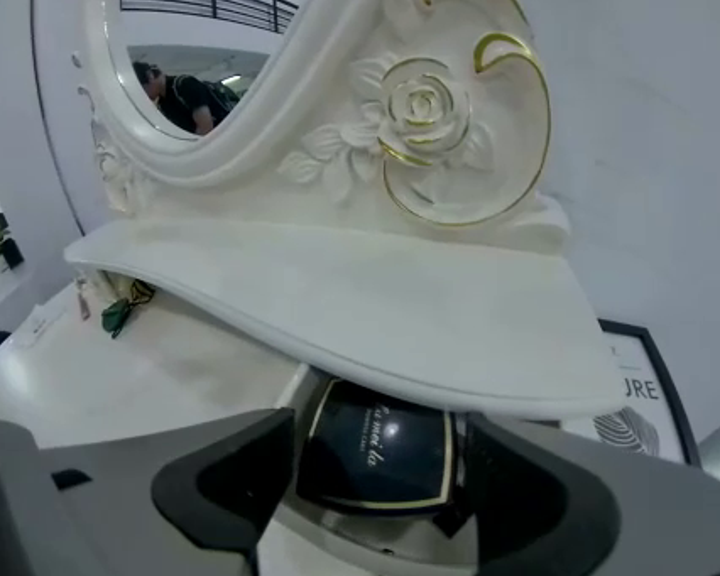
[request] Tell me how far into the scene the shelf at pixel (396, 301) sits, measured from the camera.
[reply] 14.8 cm.
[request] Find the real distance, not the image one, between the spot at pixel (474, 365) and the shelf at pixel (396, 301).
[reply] 5.8 cm.
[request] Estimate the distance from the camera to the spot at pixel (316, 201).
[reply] 22.5 cm.
